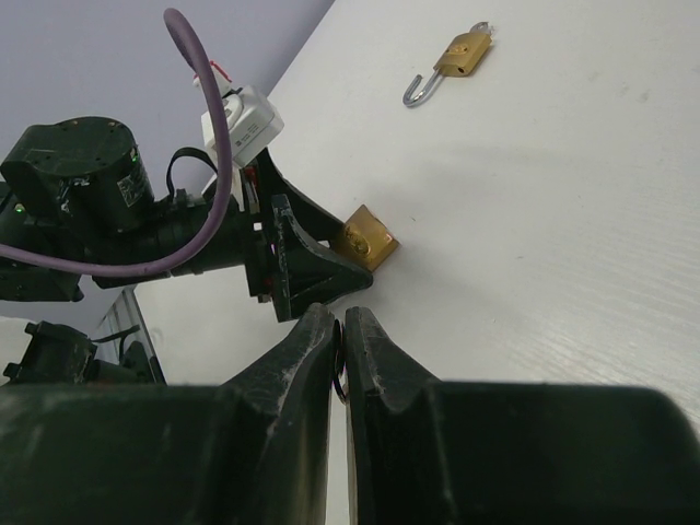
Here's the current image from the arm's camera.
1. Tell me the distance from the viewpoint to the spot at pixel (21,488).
Seen from the camera, the spot at pixel (21,488) lies at a depth of 2.9 cm.
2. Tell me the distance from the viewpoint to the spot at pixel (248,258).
Seen from the camera, the spot at pixel (248,258) lies at a depth of 31.0 cm.
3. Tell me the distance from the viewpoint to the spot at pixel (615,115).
Seen from the camera, the spot at pixel (615,115) lies at a depth of 28.7 cm.
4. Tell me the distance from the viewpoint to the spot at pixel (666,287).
Seen from the camera, the spot at pixel (666,287) lies at a depth of 21.9 cm.
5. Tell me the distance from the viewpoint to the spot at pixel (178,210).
Seen from the camera, the spot at pixel (178,210) lies at a depth of 29.3 cm.
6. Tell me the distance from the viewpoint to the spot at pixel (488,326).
Seen from the camera, the spot at pixel (488,326) lies at a depth of 27.4 cm.
